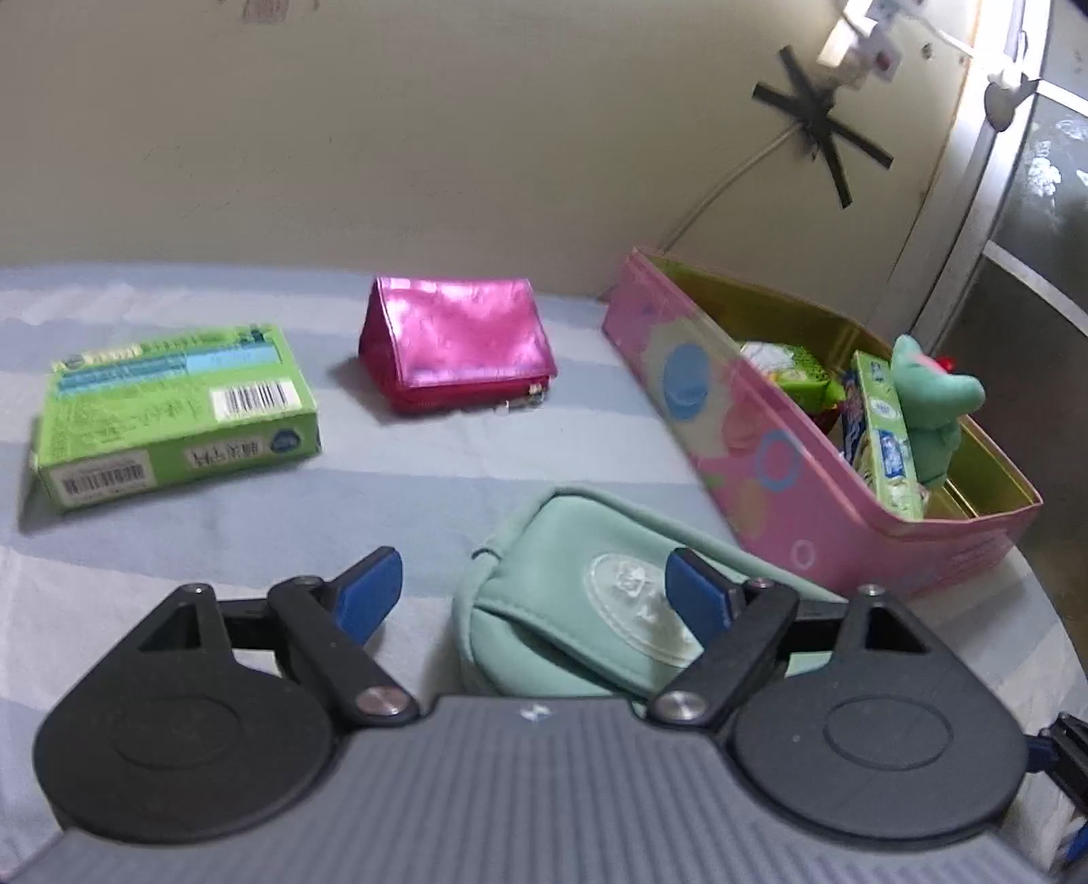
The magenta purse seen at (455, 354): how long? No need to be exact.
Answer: 0.10 m
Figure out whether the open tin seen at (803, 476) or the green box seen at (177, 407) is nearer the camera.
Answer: the green box
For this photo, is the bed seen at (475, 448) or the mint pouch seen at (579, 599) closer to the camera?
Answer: the mint pouch
